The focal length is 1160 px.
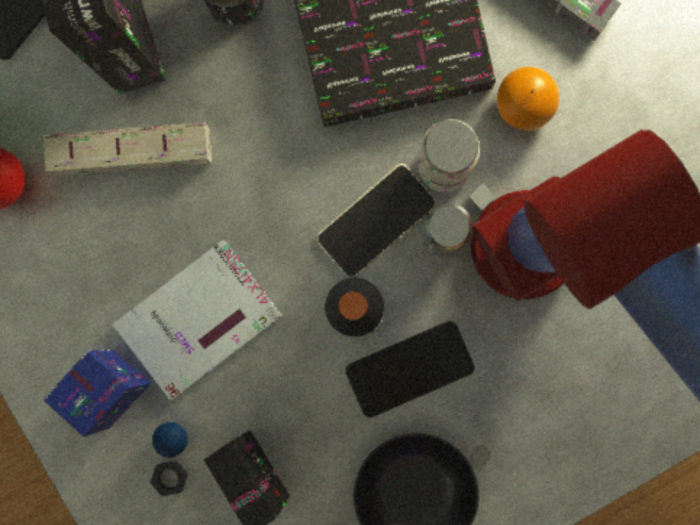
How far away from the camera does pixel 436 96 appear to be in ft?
4.624

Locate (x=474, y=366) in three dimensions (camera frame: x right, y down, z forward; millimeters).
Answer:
(154, 128, 1422)

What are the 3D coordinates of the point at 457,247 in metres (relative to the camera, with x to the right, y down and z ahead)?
(0.121, -0.017, 1.301)

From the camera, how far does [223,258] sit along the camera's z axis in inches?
56.16

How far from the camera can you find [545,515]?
1408 mm

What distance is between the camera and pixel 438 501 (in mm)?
1409

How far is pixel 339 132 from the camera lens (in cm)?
144.5

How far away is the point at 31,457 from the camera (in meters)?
2.284

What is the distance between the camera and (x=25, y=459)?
2.284 meters

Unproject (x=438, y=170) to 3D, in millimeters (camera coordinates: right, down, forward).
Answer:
(98, -102, 1291)

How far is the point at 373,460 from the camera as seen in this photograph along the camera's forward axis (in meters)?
1.390

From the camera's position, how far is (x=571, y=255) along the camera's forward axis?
86.1 cm
